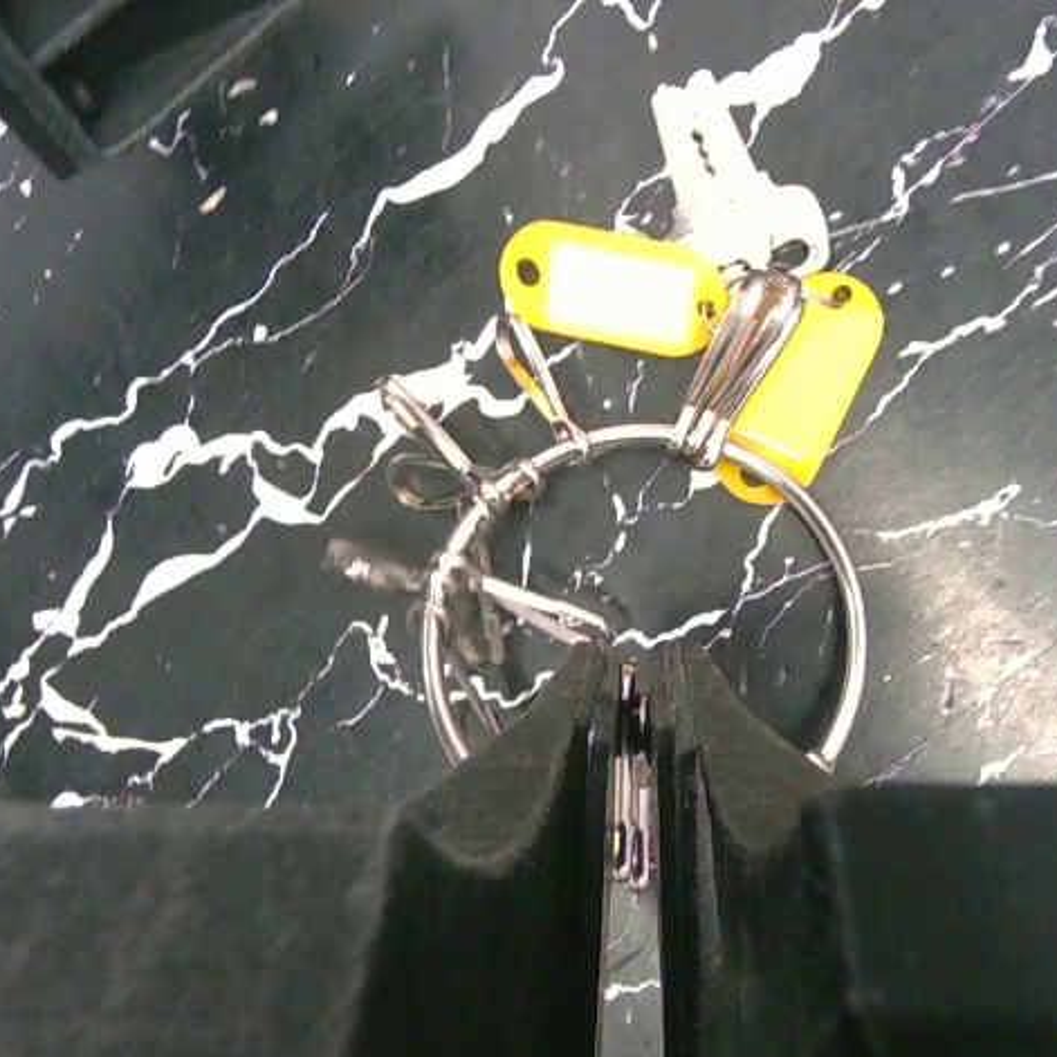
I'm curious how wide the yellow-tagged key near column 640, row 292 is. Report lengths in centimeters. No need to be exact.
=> roughly 2 centimeters
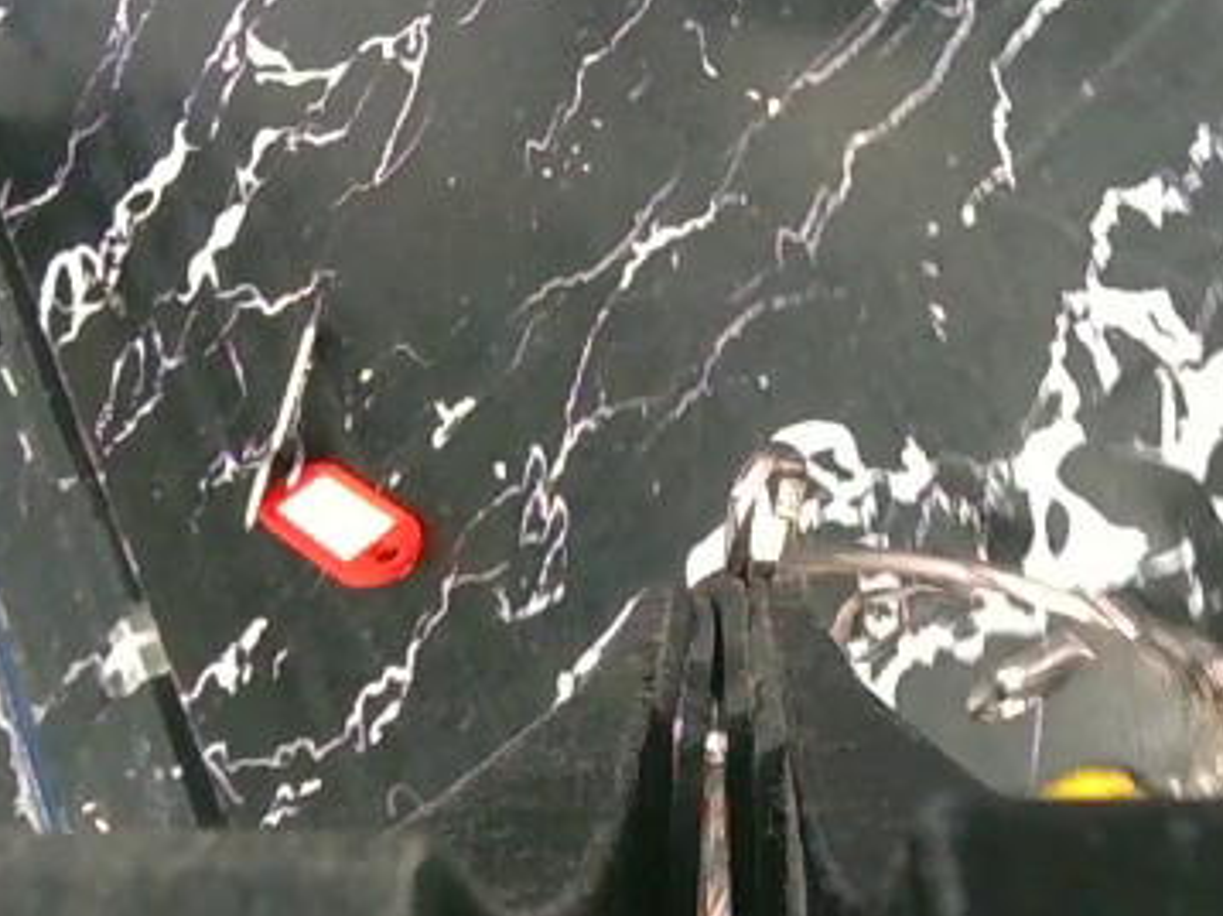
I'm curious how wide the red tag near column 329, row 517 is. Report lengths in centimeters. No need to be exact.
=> roughly 2 centimeters
